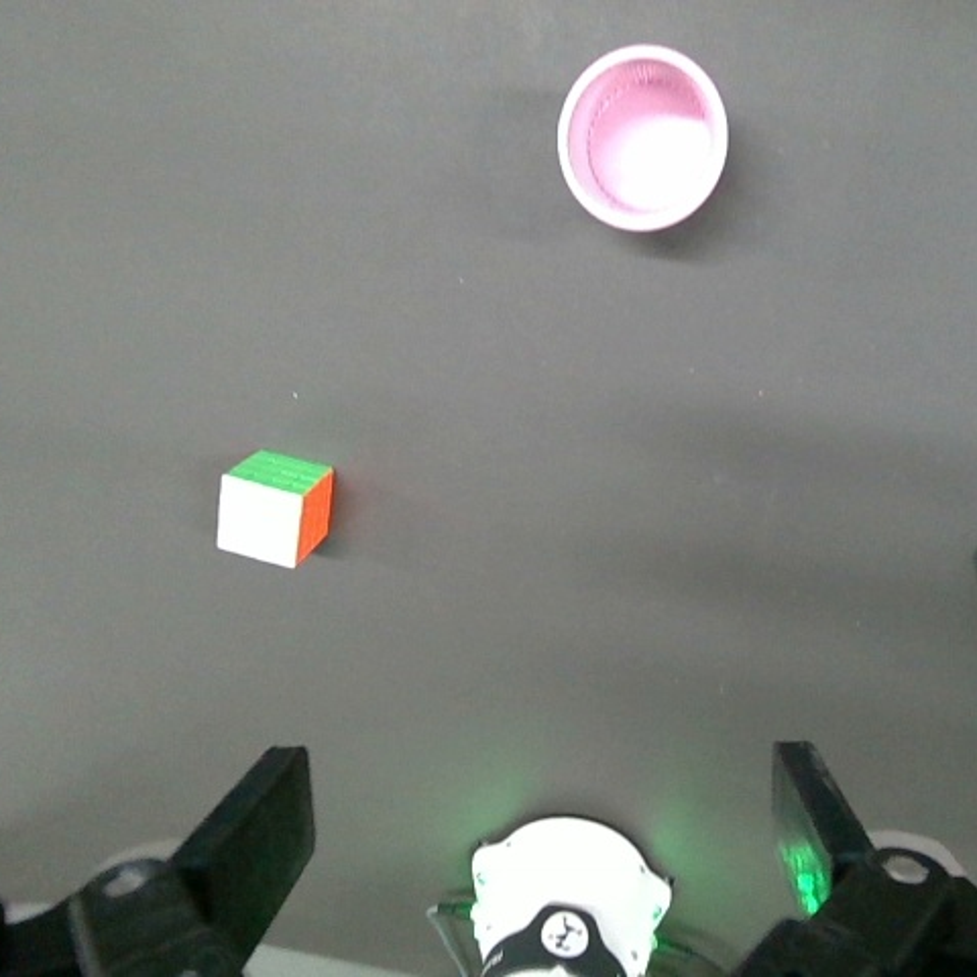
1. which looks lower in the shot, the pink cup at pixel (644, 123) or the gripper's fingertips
the gripper's fingertips
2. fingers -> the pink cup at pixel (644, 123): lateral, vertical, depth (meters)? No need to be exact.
right: 0.04; up: 0.27; forward: 0.35
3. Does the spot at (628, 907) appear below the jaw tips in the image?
yes
